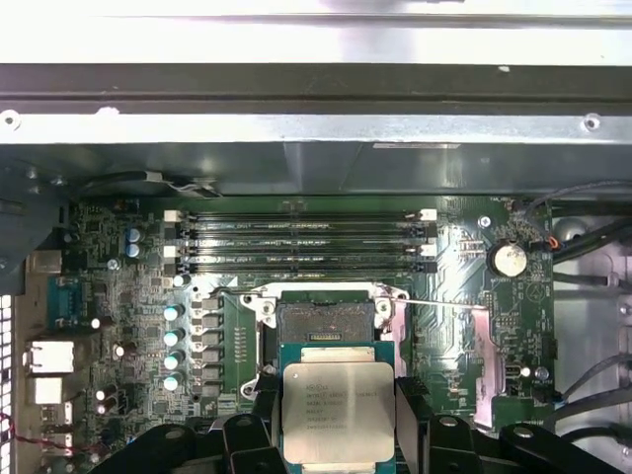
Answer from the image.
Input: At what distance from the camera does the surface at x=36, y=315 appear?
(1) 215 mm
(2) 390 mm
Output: (1) 215 mm
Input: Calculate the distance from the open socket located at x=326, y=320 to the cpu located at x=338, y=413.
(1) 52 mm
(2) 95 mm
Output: (2) 95 mm
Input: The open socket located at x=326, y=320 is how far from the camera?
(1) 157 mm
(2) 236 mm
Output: (2) 236 mm
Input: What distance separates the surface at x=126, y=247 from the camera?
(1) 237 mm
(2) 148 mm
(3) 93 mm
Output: (1) 237 mm
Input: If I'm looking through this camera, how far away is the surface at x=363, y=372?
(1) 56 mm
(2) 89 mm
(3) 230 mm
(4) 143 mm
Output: (4) 143 mm
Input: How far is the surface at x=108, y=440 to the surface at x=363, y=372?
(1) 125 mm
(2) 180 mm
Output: (2) 180 mm
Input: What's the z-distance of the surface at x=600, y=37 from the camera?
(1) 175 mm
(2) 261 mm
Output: (2) 261 mm
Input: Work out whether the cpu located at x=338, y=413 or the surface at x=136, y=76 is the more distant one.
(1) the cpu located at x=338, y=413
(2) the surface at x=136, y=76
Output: (1) the cpu located at x=338, y=413
